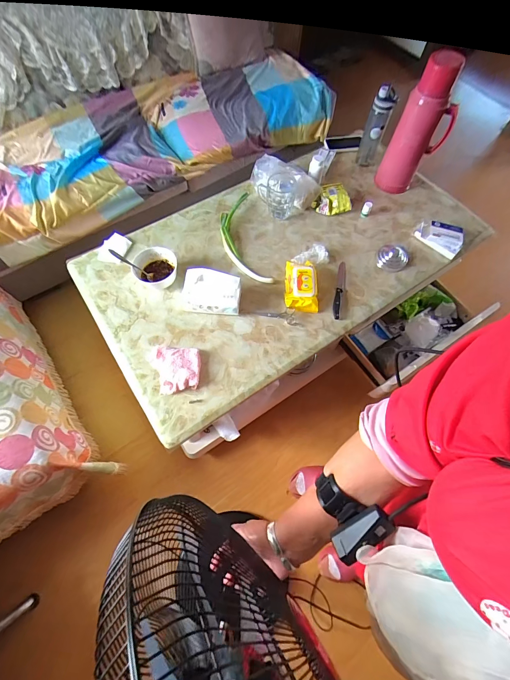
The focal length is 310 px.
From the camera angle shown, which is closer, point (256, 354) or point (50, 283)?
point (256, 354)

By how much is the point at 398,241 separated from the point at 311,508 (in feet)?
3.15

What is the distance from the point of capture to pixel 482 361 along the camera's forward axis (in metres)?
0.22

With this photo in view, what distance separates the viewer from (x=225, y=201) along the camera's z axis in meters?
1.11

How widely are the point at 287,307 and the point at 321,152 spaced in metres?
0.68

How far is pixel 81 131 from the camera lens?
1372 millimetres

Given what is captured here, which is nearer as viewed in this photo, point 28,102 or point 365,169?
point 365,169

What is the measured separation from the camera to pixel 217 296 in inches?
33.49

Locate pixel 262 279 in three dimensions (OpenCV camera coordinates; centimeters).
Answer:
(2.3, -18.8, 96.9)

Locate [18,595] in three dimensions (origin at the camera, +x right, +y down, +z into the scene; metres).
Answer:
(-0.747, 0.806, 0.988)

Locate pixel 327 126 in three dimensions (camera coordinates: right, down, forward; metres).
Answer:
(0.357, -1.054, 1.543)

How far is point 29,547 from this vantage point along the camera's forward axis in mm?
1030

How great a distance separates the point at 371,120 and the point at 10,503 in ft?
5.17

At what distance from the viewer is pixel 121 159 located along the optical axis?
1.29 meters

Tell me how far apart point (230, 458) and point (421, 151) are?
124.6cm

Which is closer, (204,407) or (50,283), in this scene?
(204,407)

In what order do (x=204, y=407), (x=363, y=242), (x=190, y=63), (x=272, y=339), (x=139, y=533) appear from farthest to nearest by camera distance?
(x=190, y=63) → (x=363, y=242) → (x=272, y=339) → (x=204, y=407) → (x=139, y=533)

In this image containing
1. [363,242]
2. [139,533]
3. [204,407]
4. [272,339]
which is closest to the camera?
[139,533]

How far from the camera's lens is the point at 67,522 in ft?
3.57

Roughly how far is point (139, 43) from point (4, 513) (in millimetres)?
1923

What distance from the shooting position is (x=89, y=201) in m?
1.25

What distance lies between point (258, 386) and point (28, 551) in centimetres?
96.3

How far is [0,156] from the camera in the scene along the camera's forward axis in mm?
1266
